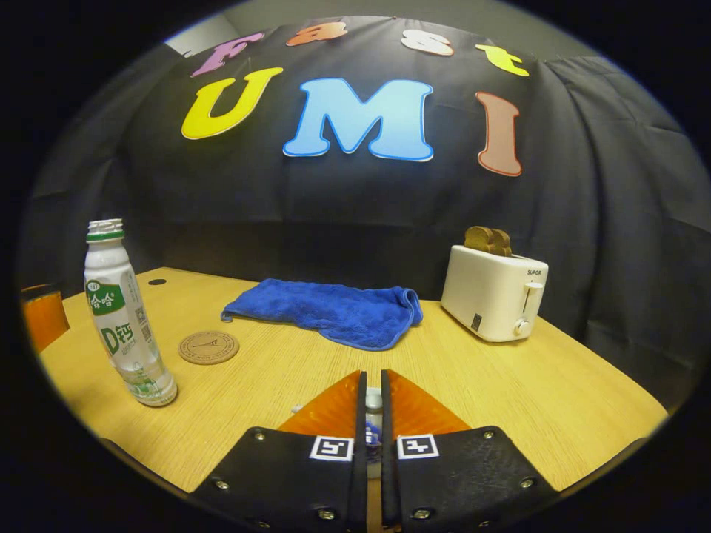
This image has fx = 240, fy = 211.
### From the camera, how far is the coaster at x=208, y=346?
27.5 cm

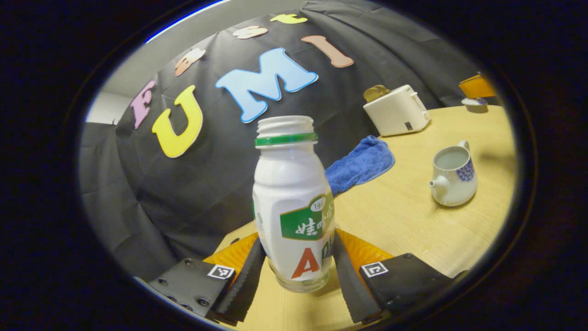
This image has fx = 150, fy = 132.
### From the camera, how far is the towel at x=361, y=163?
35.5 cm

